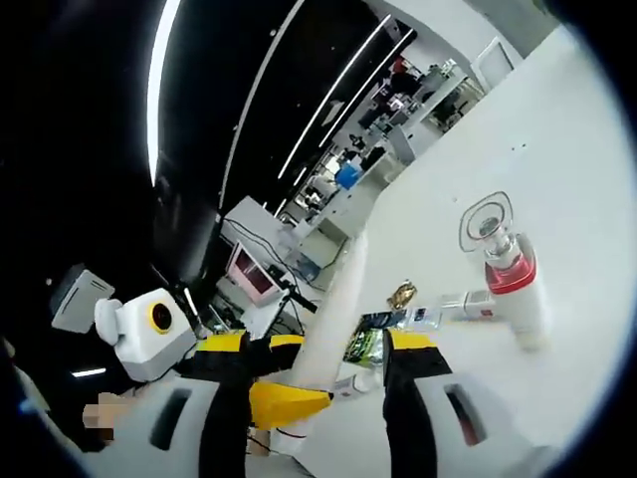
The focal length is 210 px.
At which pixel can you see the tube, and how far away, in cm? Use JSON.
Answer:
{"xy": [333, 304], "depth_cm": 12.1}

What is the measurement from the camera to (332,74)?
360.1 centimetres

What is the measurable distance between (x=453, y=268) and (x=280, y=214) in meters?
5.704

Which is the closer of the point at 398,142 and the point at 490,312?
the point at 490,312

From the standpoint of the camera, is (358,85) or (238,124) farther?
(358,85)

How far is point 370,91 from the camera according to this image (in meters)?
4.882

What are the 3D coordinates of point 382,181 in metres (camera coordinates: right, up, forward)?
(0.945, 0.815, 2.795)

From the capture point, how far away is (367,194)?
265.9 cm

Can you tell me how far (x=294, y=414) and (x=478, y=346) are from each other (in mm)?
219

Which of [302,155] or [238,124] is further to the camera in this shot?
[302,155]

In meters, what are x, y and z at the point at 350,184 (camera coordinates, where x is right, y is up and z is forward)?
(0.485, 0.758, 2.824)

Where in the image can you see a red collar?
(518,284)

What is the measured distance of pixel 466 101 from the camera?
204.9cm

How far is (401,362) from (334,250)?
12.871ft

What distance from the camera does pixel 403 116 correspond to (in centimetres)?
312.9

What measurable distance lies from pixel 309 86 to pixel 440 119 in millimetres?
2619

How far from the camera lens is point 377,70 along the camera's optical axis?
4372mm

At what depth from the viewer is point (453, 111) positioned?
7.579 feet

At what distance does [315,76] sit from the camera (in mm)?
3301
